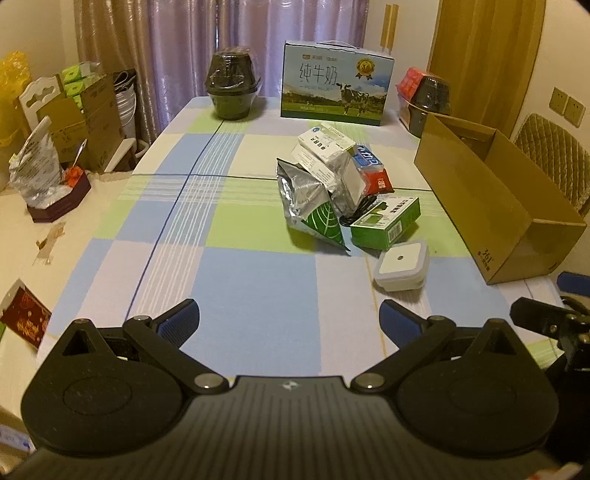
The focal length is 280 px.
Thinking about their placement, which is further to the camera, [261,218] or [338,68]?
[338,68]

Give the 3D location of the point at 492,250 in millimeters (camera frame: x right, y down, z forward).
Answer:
(289, 22, 316)

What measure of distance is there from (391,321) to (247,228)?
28.7 centimetres

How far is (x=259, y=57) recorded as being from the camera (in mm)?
1322

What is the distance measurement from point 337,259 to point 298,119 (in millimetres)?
454

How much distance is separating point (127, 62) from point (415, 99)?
1.630 m

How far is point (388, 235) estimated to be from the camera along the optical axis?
0.328 m

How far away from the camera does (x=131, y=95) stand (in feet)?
3.982

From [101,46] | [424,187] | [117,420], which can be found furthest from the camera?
[101,46]

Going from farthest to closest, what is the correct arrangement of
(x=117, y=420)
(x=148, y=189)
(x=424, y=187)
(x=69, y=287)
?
(x=424, y=187) > (x=148, y=189) > (x=69, y=287) > (x=117, y=420)

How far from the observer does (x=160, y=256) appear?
333 millimetres

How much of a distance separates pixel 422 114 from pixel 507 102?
21.98 inches

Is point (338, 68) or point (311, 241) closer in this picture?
point (311, 241)

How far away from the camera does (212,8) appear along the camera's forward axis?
3.471ft

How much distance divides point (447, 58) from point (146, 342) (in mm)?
998

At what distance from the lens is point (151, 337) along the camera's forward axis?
0.078 metres

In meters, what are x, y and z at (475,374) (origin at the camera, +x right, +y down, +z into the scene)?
(0.048, 0.036, 0.052)

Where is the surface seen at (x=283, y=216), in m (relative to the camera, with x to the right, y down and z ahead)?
(-0.010, -0.027, 0.405)

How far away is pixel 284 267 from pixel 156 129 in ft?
5.399

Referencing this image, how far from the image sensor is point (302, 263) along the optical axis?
1.131 ft

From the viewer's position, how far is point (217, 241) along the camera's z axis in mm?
361

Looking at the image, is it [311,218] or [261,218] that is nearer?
[311,218]

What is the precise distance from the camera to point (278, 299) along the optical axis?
30.4cm
